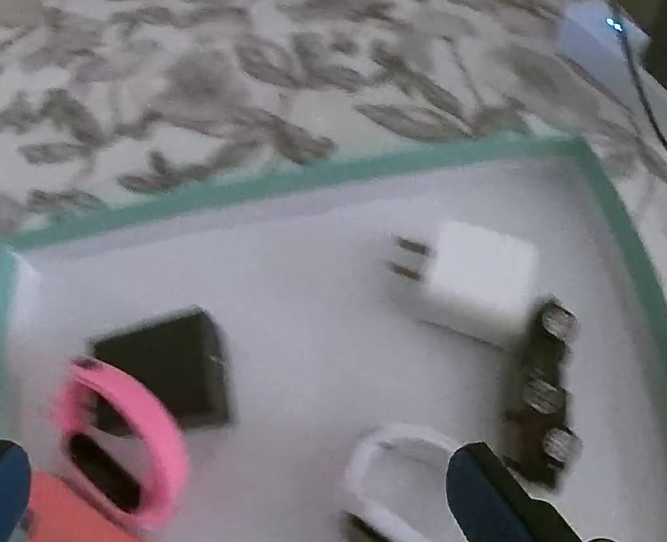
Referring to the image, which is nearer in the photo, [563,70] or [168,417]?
[168,417]

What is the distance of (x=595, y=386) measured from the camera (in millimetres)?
194

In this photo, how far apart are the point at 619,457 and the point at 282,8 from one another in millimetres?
336

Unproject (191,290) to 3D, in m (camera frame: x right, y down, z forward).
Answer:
(-0.064, 0.009, 0.222)

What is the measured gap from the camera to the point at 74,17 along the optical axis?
1.147 feet

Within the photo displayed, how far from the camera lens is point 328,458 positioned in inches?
7.32

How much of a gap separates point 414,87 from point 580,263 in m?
0.14

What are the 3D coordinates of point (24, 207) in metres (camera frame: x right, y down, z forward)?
(-0.179, -0.040, 0.254)

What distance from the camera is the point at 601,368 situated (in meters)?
0.20

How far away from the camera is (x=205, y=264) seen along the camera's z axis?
0.23 meters

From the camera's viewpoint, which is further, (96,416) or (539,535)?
(96,416)

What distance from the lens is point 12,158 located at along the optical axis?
272 millimetres

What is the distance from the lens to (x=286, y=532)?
0.17m

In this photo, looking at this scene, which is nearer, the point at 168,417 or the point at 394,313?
the point at 168,417

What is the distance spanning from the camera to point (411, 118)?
0.27 metres

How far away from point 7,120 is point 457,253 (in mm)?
304

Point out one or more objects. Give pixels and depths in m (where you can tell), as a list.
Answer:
- pink watch band [136,441]
- teal-rimmed white tray [660,343]: 0.185 m
- white plug adapter [475,286]: 0.189 m

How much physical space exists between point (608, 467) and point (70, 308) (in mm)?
256
